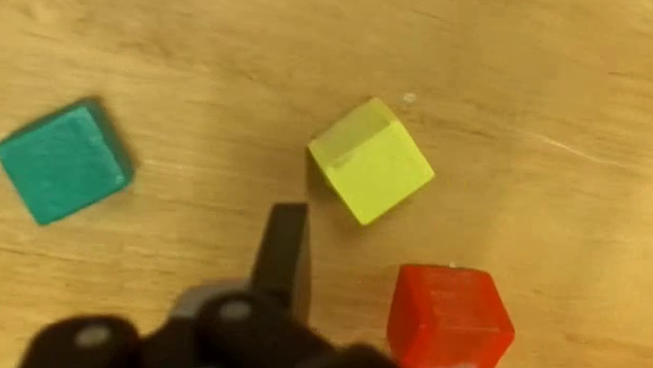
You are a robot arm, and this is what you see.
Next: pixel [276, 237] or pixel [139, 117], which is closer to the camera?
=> That would be pixel [276, 237].
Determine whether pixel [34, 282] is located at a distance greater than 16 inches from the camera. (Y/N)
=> N
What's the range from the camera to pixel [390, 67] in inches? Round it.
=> It's roughly 12 inches from the lens.
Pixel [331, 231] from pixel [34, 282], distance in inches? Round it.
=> The distance is about 4 inches.
